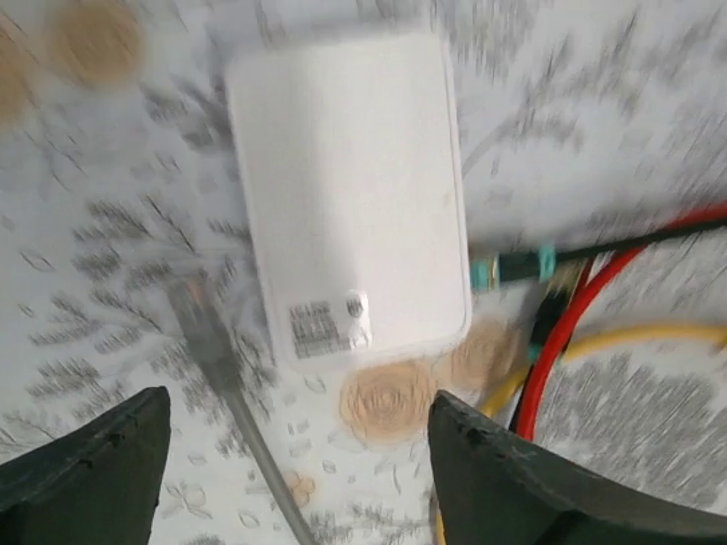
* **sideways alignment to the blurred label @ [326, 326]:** 1.0 cm right.
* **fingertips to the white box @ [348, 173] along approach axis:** 7.7 cm.
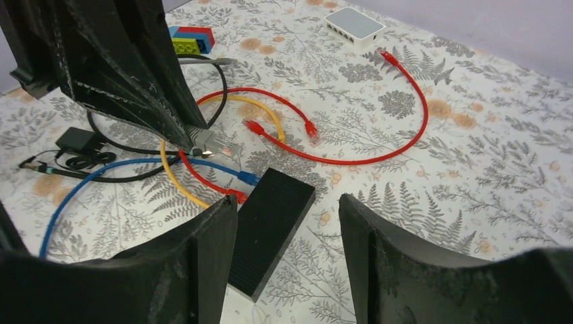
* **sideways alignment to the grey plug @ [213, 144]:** 5.2 cm left.
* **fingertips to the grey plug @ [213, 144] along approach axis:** 6.0 cm.
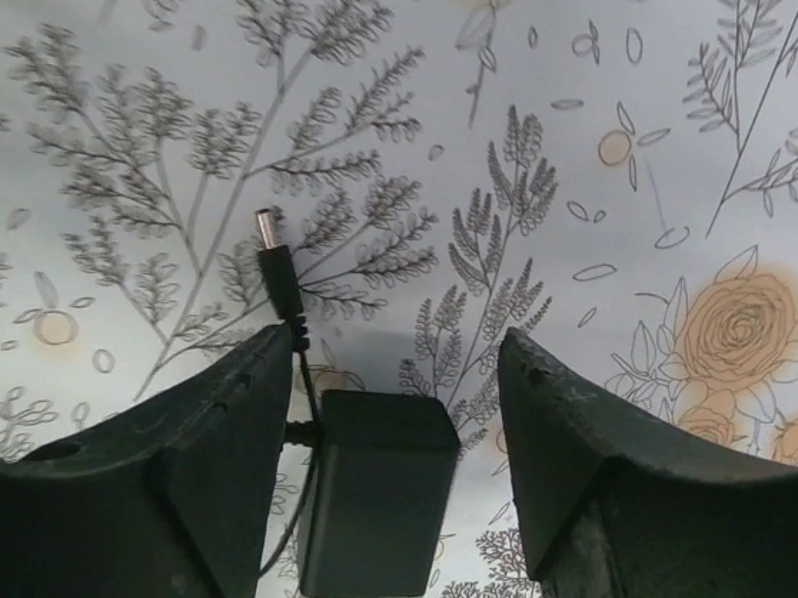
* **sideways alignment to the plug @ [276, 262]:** 2.8 cm left.
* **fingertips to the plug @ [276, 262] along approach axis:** 1.6 cm.
